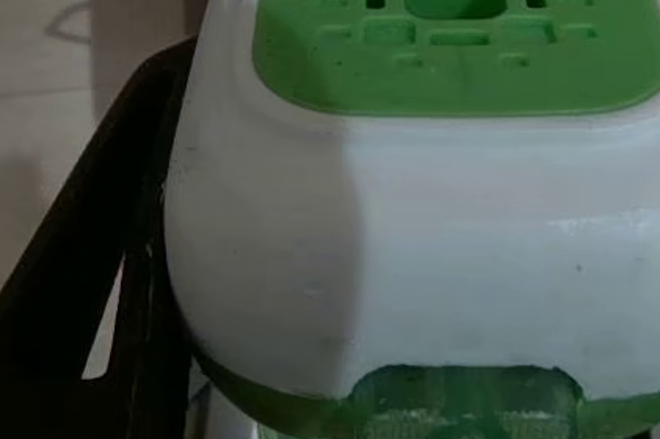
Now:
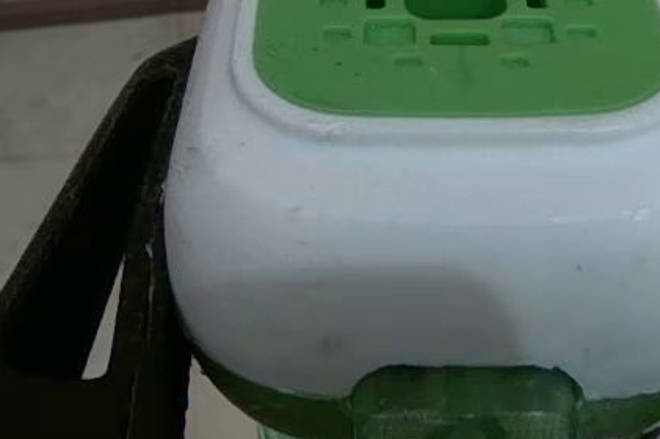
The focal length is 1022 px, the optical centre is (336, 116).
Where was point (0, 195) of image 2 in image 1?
out of view
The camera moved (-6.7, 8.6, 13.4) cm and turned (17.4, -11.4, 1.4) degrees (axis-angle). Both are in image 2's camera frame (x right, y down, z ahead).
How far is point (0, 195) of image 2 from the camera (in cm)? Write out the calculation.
Match in image 1: out of view, so can't triangulate
Depth by eye ≈ 103.8 cm
